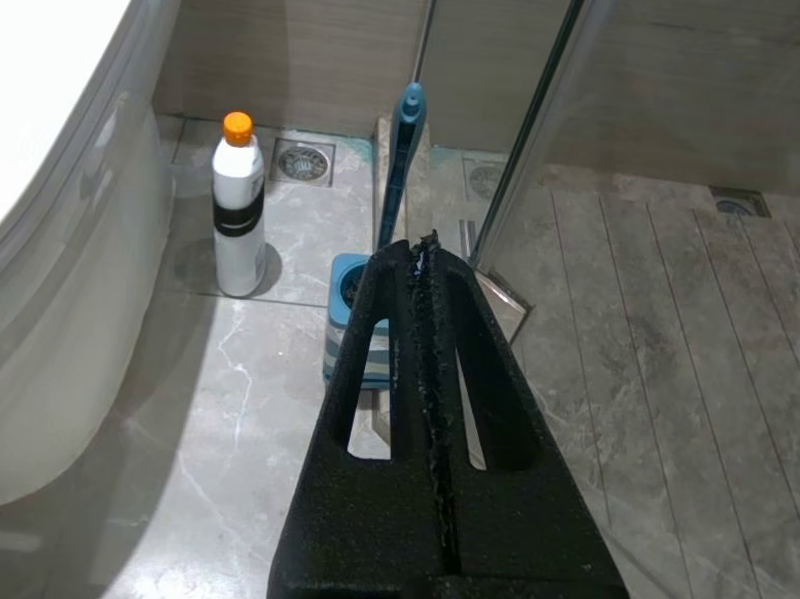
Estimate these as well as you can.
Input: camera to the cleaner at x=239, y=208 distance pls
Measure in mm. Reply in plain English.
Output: In this image, the depth of the cleaner at x=239, y=208 is roughly 780 millimeters.
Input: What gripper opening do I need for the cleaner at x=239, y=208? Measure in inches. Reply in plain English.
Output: The cleaner at x=239, y=208 is approximately 2.5 inches in width.
